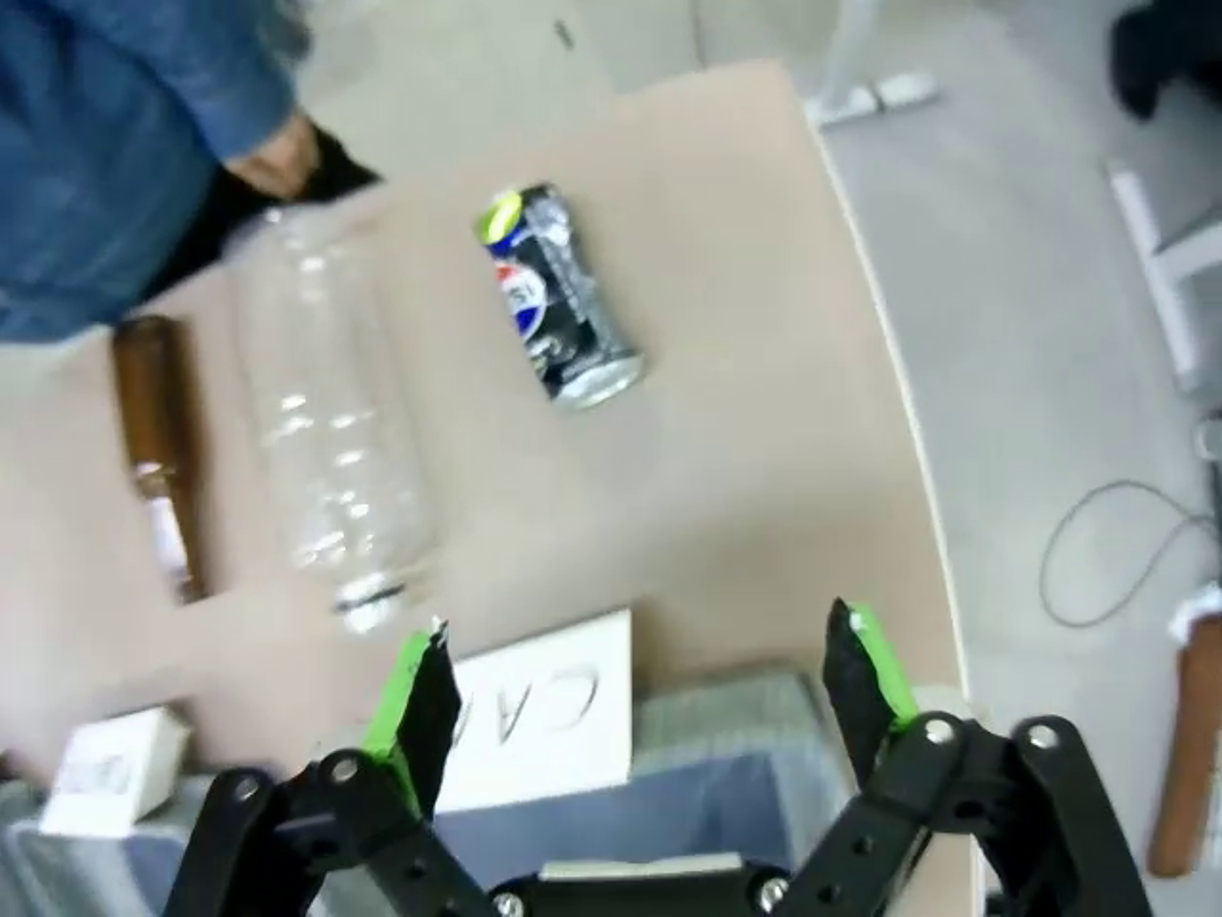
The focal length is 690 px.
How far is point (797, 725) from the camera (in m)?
0.27
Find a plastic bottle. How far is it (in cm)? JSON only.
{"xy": [327, 423], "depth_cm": 39.6}
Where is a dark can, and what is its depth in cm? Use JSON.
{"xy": [556, 295], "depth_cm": 33.1}
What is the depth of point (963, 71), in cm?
109.0
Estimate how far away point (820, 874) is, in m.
0.07
